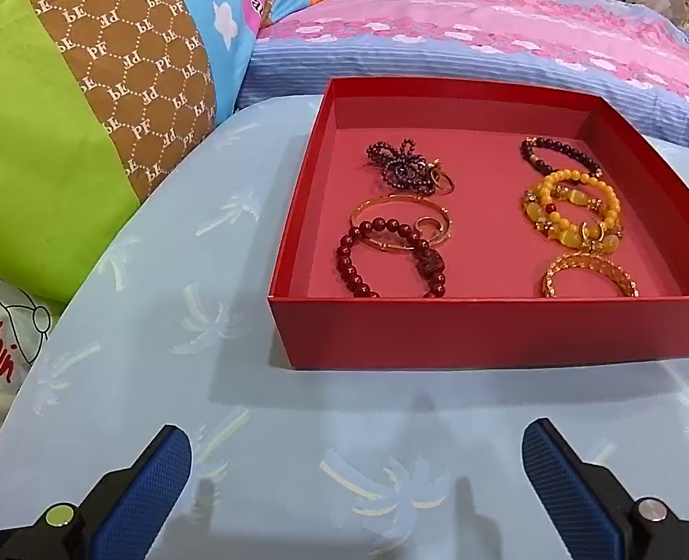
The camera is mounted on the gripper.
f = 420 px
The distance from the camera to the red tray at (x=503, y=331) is 15.8 cm.
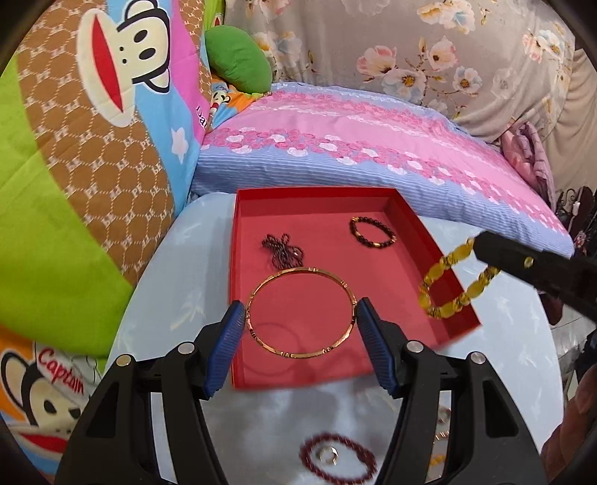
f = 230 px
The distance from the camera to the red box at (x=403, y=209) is 31.2 cm.
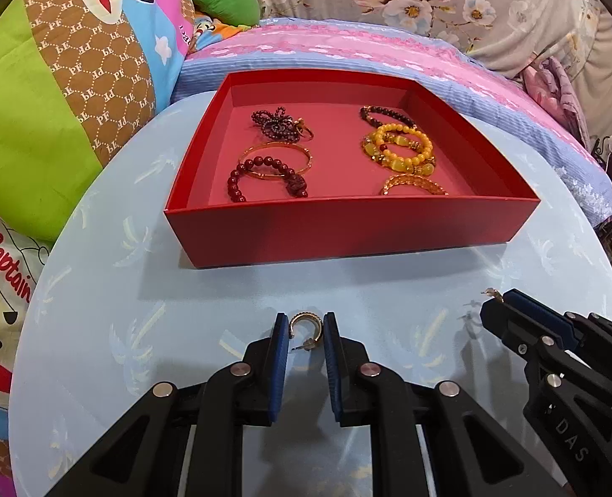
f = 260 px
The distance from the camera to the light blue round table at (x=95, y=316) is 11.9 cm.
